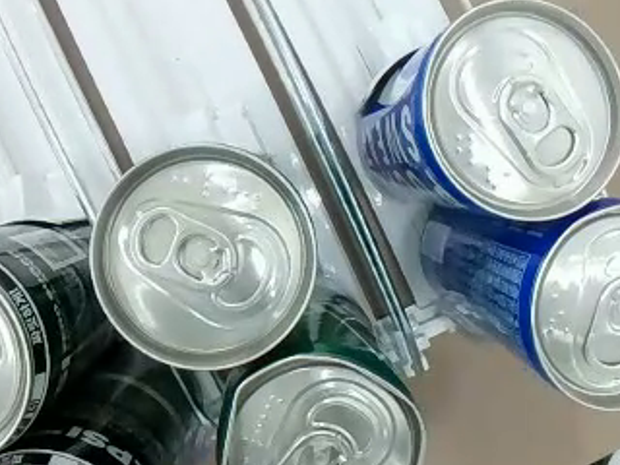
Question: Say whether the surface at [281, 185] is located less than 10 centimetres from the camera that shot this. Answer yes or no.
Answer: No.

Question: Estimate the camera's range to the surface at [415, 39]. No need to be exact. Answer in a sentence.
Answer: The surface at [415, 39] has a depth from the camera of 29 centimetres.

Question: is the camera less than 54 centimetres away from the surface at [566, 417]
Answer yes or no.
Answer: Yes.

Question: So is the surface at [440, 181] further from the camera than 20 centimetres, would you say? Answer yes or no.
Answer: No.

